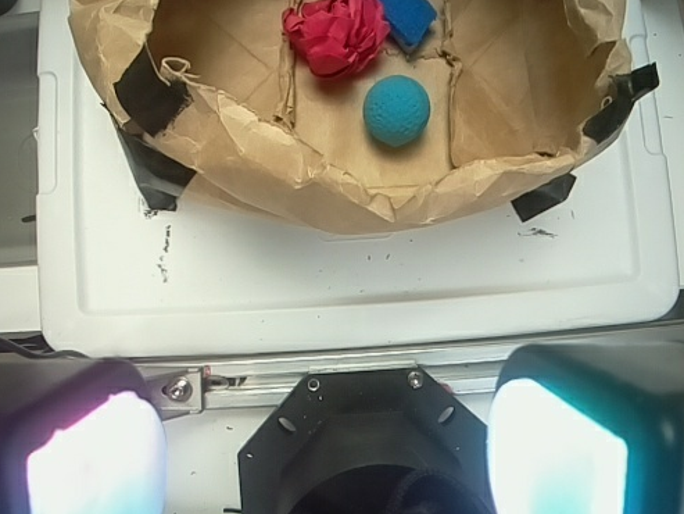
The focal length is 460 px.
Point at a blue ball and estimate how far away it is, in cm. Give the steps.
Location: (397, 111)
Edges: (396, 75), (396, 147)
Size in pixels = 147 − 75 = 72 px
True size ≈ 4.3 cm
Distance from the camera = focal length × true size ÷ size in pixels = 460 × 4.3 ÷ 72 = 27.5 cm
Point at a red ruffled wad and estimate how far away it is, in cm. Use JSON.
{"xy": [337, 32], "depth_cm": 25.9}
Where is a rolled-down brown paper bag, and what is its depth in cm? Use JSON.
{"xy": [300, 185], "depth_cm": 17.4}
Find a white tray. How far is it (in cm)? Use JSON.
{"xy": [343, 281], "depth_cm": 29.0}
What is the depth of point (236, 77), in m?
0.30
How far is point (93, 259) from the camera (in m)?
0.30
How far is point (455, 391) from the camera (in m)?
0.28
